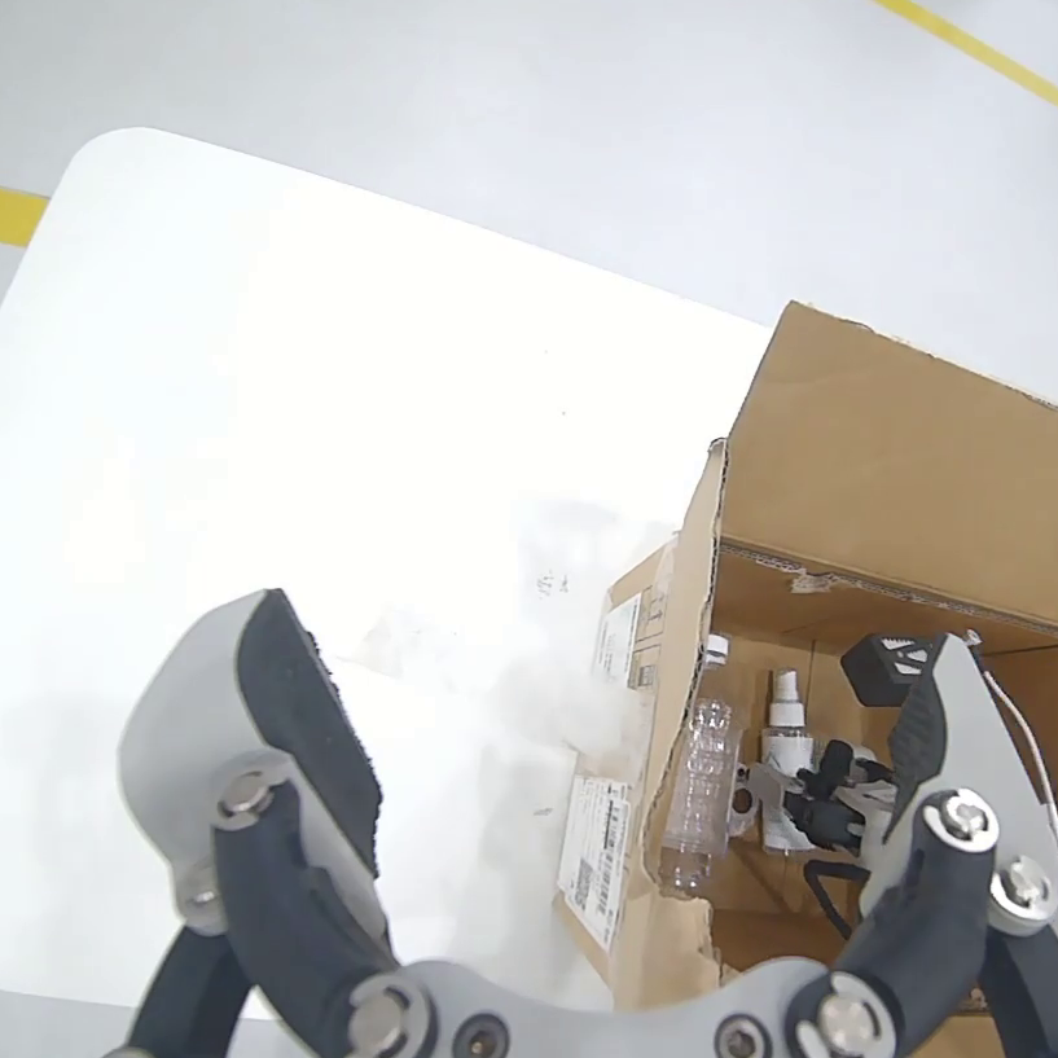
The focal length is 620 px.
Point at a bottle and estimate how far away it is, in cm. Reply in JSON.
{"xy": [697, 829], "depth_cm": 42.0}
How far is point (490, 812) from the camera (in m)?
0.435
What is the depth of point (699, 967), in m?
0.195
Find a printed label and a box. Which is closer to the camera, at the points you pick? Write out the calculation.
Printed label: at (598, 815), depth ≈ 36.7 cm
Box: at (881, 487), depth ≈ 32.6 cm
Depths: 32.6 < 36.7
Closer: box
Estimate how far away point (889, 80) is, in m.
1.554
